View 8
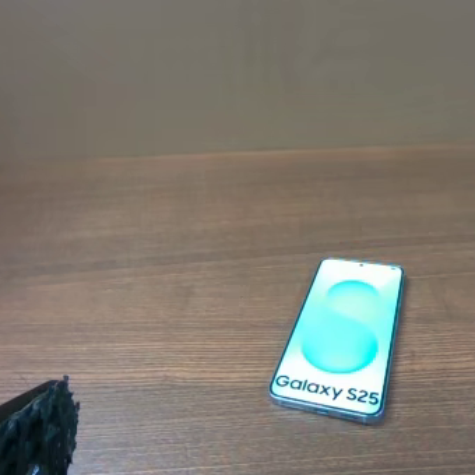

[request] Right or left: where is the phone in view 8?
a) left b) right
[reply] b) right
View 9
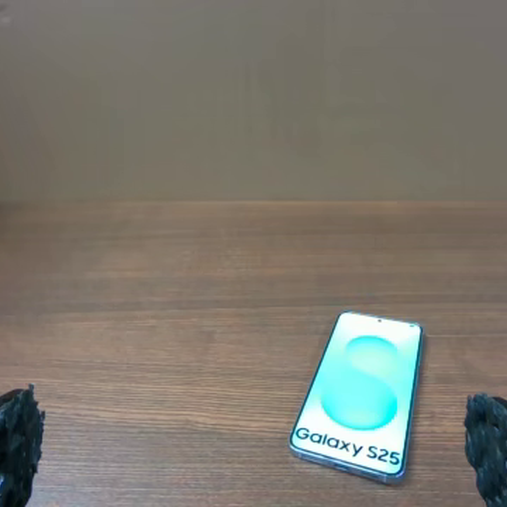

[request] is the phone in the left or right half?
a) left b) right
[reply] b) right
